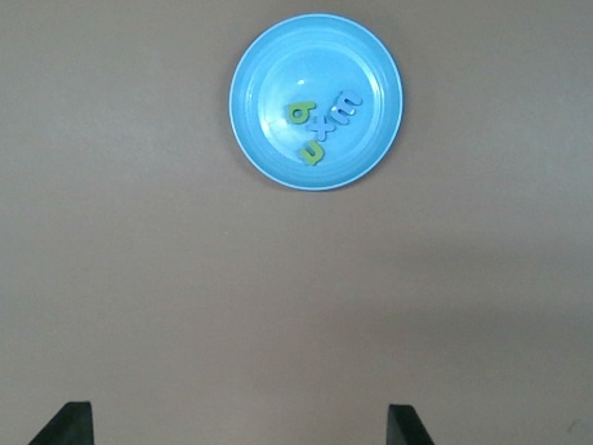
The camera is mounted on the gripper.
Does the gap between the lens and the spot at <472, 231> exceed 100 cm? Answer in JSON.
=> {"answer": false}
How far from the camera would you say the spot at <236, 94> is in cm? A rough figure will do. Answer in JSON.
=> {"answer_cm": 59}
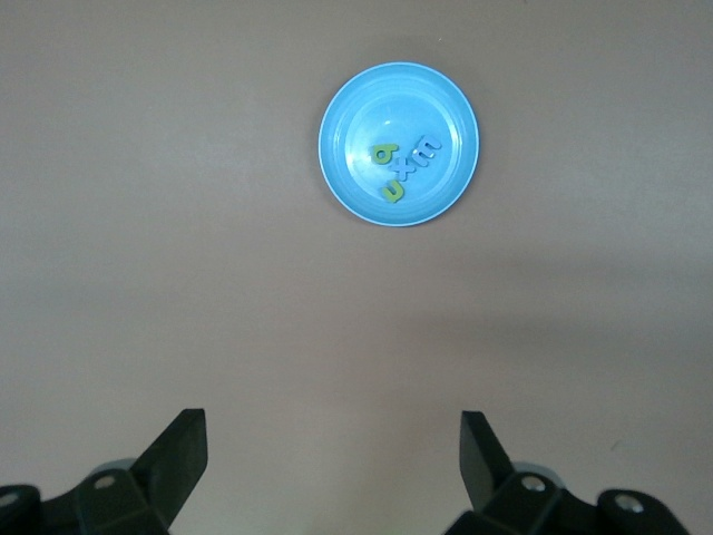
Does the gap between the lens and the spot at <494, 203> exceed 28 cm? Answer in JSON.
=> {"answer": true}
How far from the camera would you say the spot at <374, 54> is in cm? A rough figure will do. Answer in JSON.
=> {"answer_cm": 55}
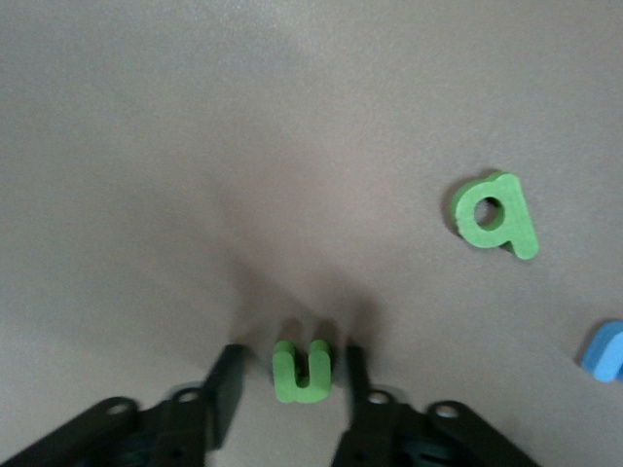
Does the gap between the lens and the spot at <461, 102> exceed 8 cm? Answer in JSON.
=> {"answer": true}
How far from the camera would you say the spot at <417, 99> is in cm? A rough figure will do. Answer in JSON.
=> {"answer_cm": 13}
